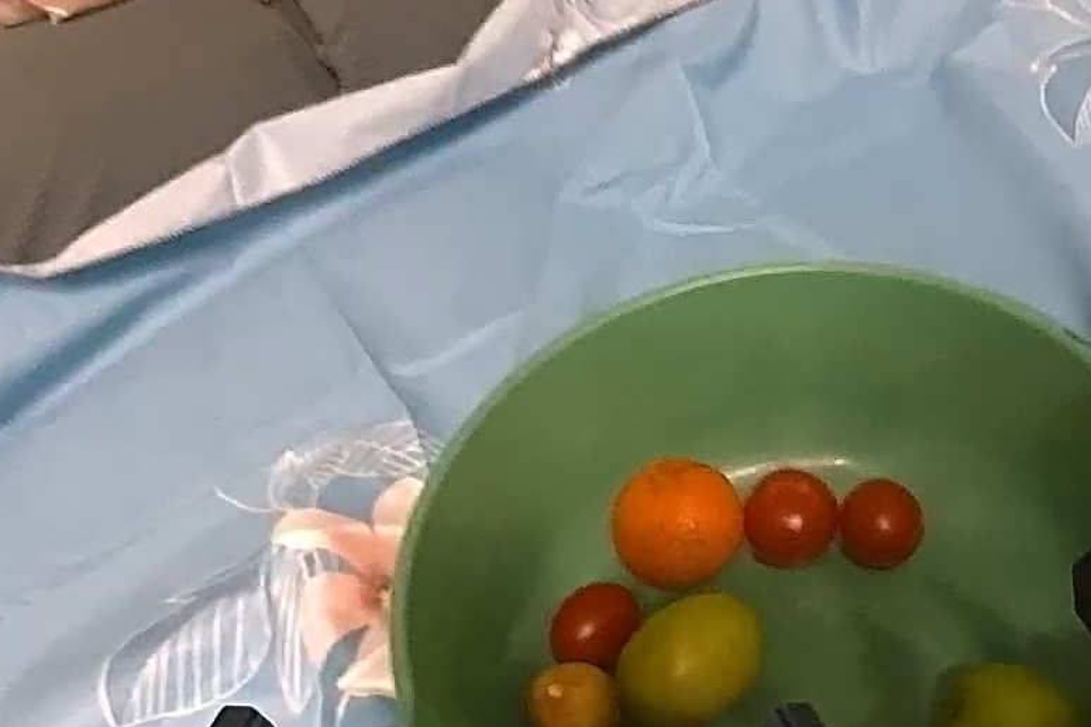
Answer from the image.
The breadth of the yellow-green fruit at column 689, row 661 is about 45 mm.
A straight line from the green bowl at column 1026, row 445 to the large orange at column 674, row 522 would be 115 mm long.
